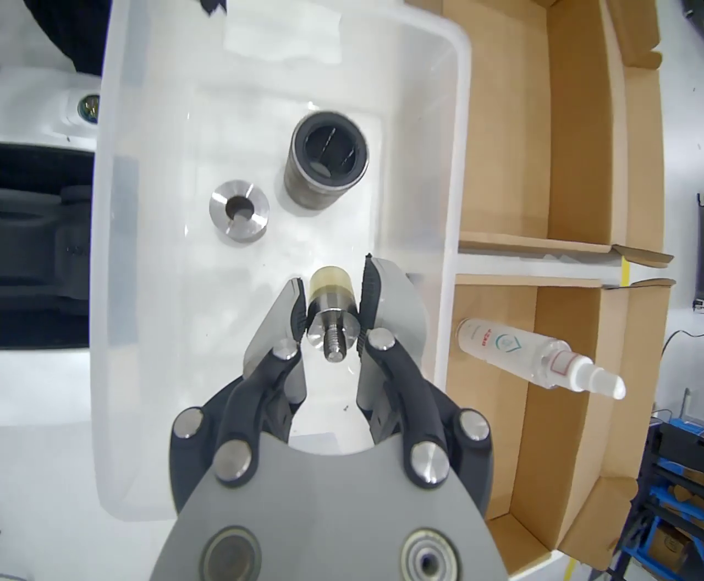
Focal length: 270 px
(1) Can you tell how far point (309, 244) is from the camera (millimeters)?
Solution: 236mm, roughly.
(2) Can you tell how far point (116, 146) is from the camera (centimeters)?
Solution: Its depth is about 11.8cm.
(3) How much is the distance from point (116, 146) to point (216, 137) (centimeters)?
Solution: They're about 10.7cm apart.
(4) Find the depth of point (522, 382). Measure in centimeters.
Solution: Maybe 31.2cm.
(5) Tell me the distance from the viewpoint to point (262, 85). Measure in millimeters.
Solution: 214mm.
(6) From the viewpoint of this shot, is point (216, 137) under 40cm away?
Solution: Yes
